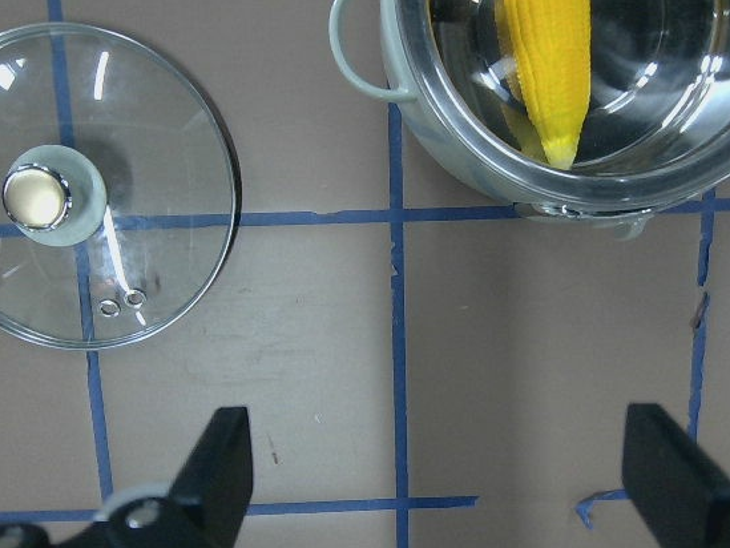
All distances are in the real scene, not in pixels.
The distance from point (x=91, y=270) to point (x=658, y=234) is 0.44 m.
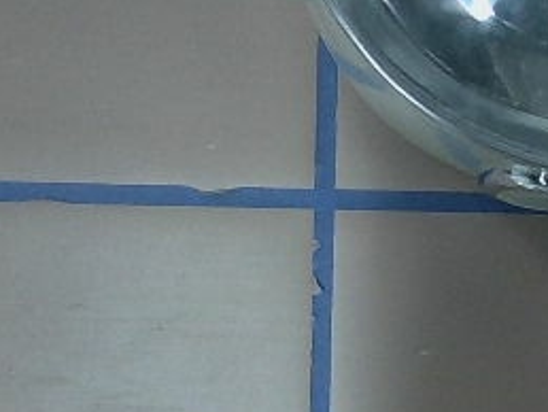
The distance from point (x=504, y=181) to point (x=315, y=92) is 0.14 m.
